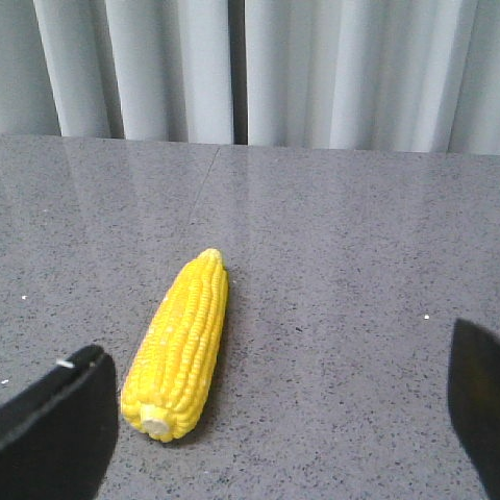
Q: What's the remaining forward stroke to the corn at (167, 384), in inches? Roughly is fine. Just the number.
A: 6
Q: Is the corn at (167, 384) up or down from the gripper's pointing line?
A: down
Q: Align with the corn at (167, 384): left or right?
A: left
